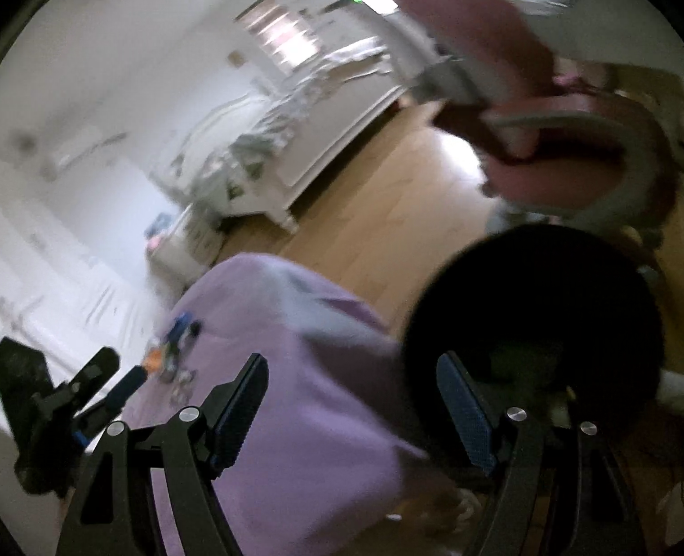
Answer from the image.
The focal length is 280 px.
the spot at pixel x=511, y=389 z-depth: 0.359 m.
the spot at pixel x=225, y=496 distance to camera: 0.153 m.
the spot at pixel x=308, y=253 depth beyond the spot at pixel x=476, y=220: 0.580 m.
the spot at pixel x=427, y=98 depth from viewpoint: 0.484 m.
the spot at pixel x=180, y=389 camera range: 0.310 m.
